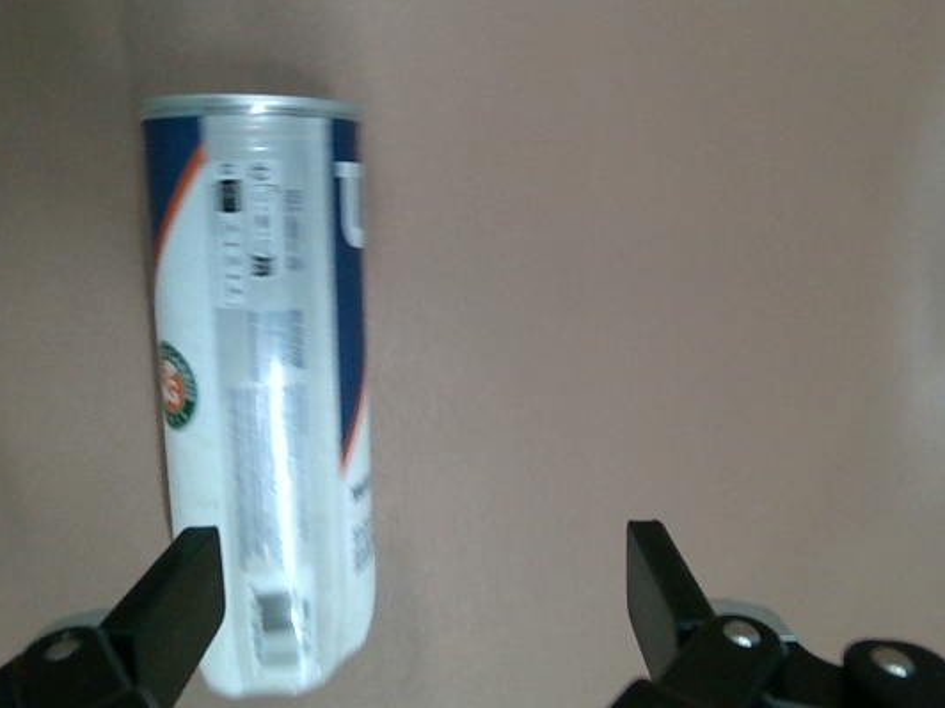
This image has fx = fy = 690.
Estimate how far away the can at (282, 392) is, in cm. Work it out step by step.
Real size ~ 6.9 cm
Opposite edges: (161, 400), (364, 387)
Size in pixels = sqrt((364 - 161)**2 + (400 - 387)**2) = 203 px
Distance from the camera = focal length * real size / size in pixels = 690 * 6.9 / 203 = 23.5 cm
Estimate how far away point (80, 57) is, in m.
0.253
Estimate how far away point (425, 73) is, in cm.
29.2
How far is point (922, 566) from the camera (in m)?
0.431
